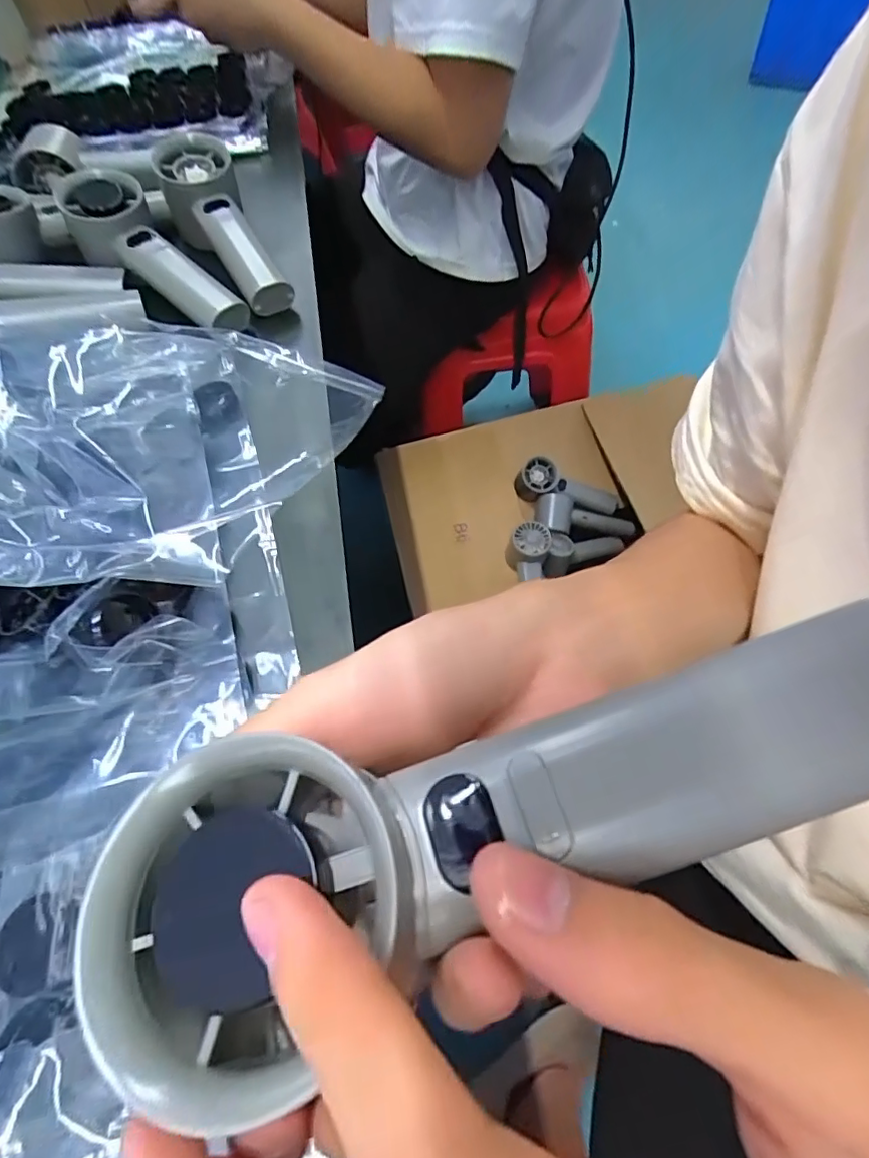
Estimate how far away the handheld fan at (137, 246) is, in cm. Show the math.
Edge pixels: (70, 174), (206, 328)
True size ≈ 14.8 cm
Size in pixels = √((206 − 70)² + (328 − 174)²) = 205 px
Focal length ≈ 560 px
Depth = focal length × true size ÷ size in pixels = 560 × 14.8 ÷ 205 = 40.4 cm
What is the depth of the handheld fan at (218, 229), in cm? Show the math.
Edge pixels: (177, 134), (263, 318)
True size ≈ 15.5 cm
Size in pixels = √((263 − 177)² + (318 − 134)²) = 203 px
Depth = focal length × true size ÷ size in pixels = 560 × 15.5 ÷ 203 = 42.8 cm
